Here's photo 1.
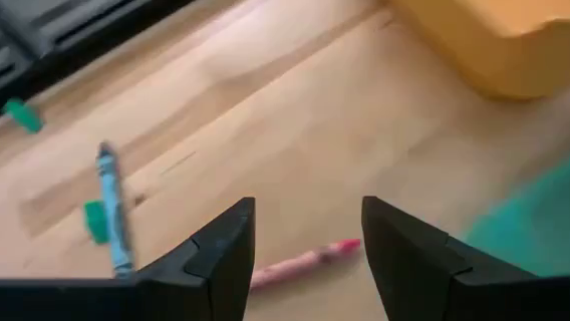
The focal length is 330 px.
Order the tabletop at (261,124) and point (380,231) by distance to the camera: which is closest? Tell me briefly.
Closer: point (380,231)
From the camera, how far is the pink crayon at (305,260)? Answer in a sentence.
I'd say 16.9 cm.
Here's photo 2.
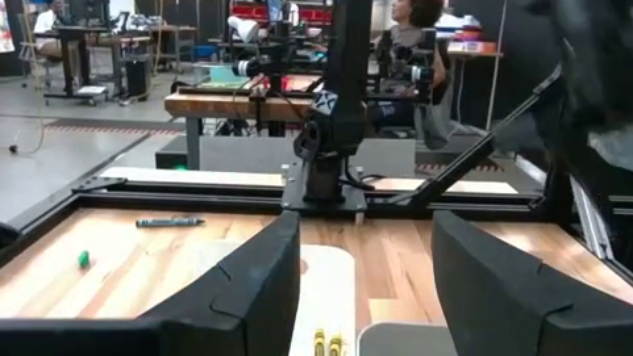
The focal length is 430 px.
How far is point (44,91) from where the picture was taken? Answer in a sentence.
The camera is 544.8 cm from point (44,91).
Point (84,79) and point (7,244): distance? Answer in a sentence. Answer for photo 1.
It's about 11.3 cm.
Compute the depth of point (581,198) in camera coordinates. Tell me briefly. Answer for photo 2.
59.8 cm.
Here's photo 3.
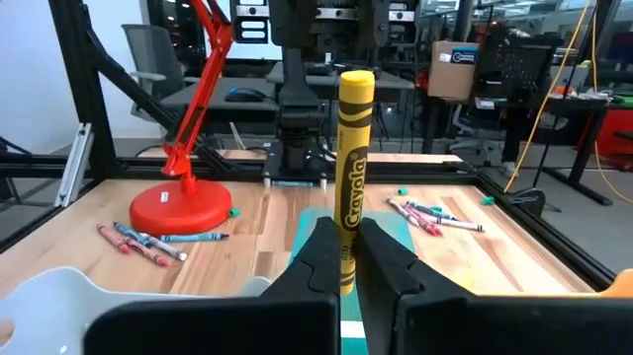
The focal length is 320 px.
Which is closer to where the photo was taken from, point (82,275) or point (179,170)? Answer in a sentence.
Point (82,275) is nearer.
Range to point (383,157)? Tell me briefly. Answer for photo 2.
164.5 cm.
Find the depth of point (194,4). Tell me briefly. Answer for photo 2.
506.8 cm, roughly.
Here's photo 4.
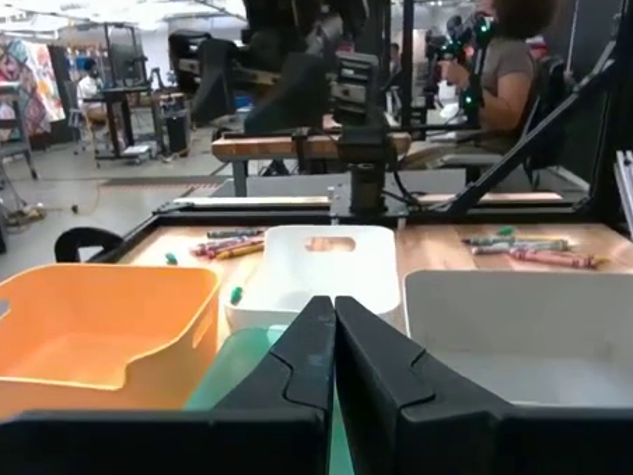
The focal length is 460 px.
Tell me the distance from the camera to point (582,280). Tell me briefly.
Somewhere near 37.9 cm.
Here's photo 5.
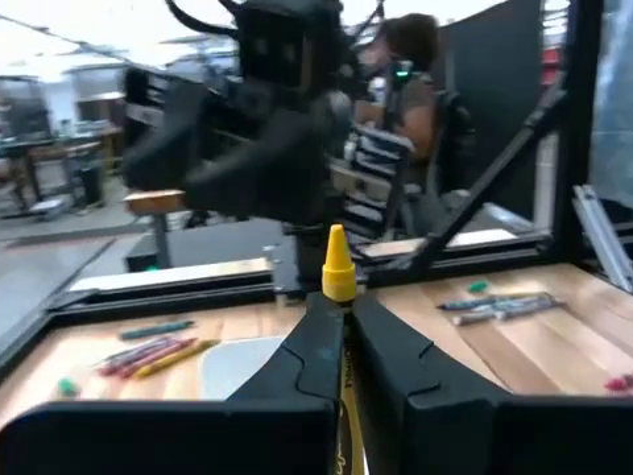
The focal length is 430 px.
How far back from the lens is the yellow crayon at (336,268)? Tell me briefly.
Roughly 10.1 cm.
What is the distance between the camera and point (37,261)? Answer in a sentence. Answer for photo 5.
The depth is 366.1 cm.
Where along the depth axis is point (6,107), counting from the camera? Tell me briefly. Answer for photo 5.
About 459.0 cm from the camera.
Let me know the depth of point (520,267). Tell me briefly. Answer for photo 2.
Estimated at 7.4 cm.
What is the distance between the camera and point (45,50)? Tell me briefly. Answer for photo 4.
Looks like 490.4 cm.
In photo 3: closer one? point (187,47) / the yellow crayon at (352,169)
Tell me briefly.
Going with the yellow crayon at (352,169).
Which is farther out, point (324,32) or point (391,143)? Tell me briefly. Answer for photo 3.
Point (391,143), by depth.
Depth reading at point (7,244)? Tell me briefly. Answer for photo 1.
Depth: 18.6 cm.
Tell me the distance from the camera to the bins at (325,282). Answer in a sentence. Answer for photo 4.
That's 52.1 cm.
